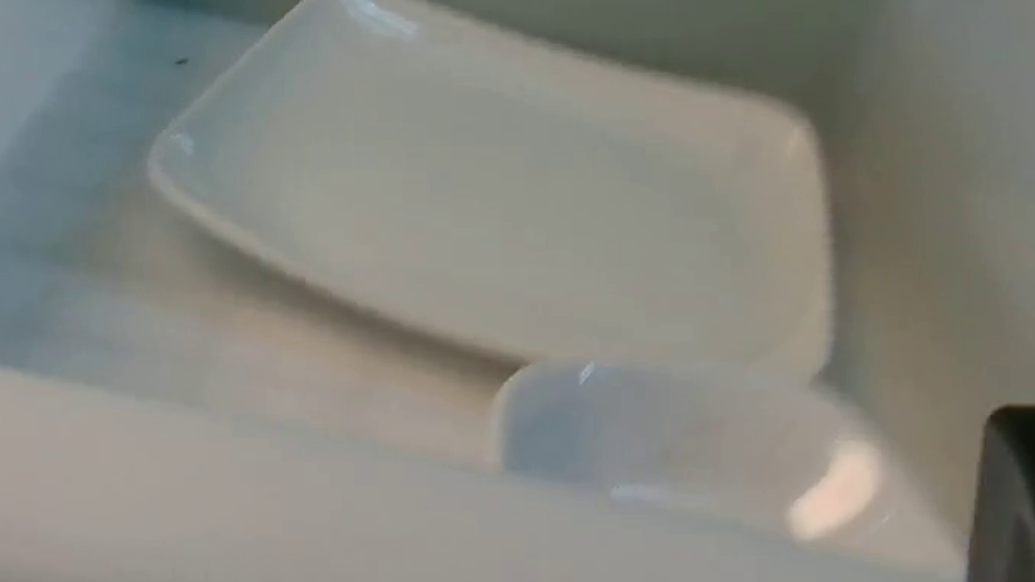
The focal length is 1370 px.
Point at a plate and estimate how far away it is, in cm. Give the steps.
Location: (543, 199)
Edges: (199, 98), (830, 285)
Size in pixels = sqrt((830 - 199)**2 + (285 - 98)**2) = 658 px
True size ~ 23.6 cm
Depth = focal length * true size / size in pixels = 1370 * 23.6 / 658 = 49.1 cm
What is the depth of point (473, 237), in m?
0.47
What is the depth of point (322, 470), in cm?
16.2
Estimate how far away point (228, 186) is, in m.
0.44
